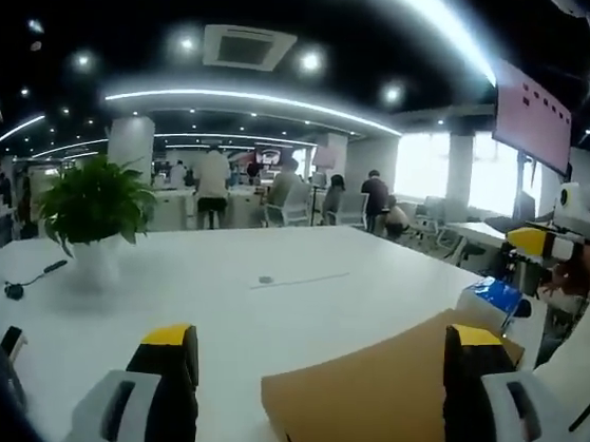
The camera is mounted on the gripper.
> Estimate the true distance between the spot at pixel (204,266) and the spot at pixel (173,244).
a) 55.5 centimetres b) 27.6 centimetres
b
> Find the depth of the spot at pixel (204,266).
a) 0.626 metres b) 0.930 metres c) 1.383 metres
a
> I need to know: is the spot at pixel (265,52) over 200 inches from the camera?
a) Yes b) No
b
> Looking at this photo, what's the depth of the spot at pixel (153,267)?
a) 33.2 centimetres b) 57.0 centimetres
b
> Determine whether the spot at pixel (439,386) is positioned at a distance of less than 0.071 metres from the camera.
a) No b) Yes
a
